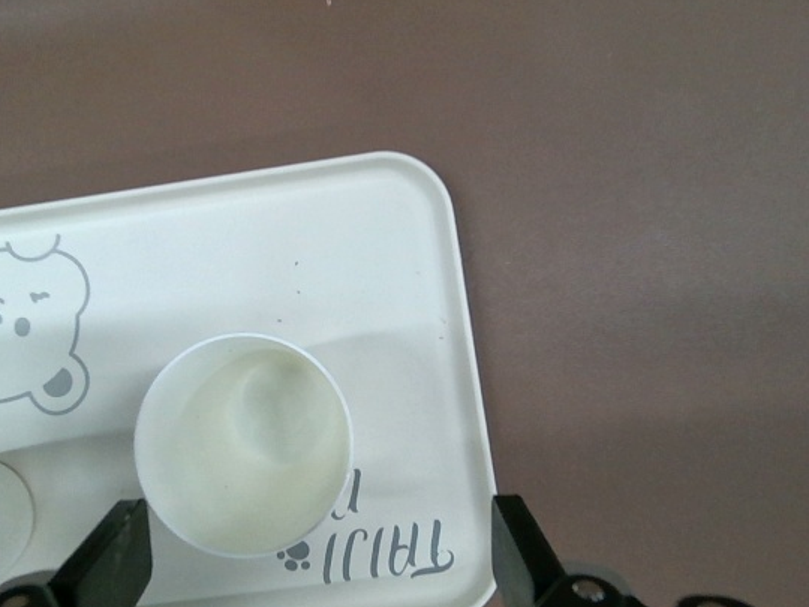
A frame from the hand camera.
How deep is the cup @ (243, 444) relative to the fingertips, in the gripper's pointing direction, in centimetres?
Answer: 11.7
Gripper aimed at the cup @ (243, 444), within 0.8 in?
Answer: No
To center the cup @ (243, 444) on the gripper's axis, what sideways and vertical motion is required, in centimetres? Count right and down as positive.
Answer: -4.4, 2.6
